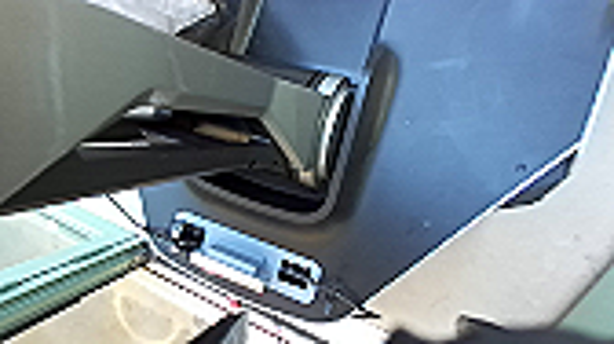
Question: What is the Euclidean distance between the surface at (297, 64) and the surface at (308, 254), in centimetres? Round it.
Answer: 24 centimetres or so.

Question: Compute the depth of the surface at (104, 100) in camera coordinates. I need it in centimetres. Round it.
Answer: It's roughly 12 centimetres from the lens.

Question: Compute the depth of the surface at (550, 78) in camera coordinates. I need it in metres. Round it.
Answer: Approximately 0.33 metres.

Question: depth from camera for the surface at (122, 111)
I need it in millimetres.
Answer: Somewhere near 133 millimetres.

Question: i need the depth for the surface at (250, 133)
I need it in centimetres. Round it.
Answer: That's 28 centimetres.

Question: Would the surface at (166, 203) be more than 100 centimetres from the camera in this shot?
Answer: no

